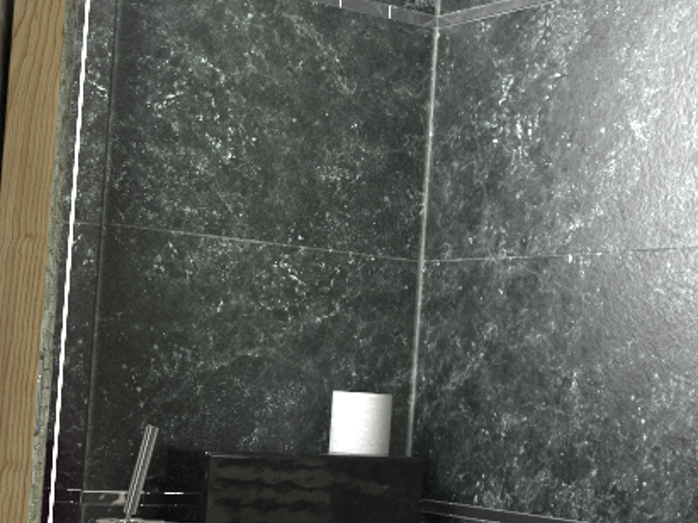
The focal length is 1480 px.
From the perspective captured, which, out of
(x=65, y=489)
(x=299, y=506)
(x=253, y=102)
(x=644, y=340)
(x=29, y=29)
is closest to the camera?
(x=29, y=29)

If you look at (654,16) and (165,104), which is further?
(165,104)

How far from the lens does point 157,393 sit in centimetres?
321

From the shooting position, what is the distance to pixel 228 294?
10.8 feet

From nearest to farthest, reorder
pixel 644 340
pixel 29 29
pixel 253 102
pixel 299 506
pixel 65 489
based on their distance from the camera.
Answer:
pixel 29 29
pixel 65 489
pixel 644 340
pixel 299 506
pixel 253 102

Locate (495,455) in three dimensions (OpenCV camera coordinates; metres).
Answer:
(0.31, 0.42, 3.20)

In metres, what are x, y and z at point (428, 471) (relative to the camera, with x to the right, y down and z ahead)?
(0.18, 0.48, 3.38)

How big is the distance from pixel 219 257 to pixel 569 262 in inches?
29.9

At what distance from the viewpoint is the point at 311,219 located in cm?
338

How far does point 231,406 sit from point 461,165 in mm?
745

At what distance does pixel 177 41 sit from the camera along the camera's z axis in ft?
10.7

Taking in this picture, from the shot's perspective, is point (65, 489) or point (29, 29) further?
point (65, 489)

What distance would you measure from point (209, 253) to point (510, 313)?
652mm

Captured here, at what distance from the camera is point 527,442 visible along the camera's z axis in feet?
10.2

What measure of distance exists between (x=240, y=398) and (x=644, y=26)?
1173 millimetres

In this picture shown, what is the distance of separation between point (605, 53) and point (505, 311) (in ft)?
1.95

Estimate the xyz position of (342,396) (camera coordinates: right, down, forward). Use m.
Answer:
(-0.01, 0.29, 3.22)

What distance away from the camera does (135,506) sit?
4.45ft

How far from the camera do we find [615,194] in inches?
117

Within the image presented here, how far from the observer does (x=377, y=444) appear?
3.21 metres

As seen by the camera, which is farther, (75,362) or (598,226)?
(598,226)

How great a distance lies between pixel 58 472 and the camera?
1.26 meters

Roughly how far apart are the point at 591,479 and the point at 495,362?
0.40 meters
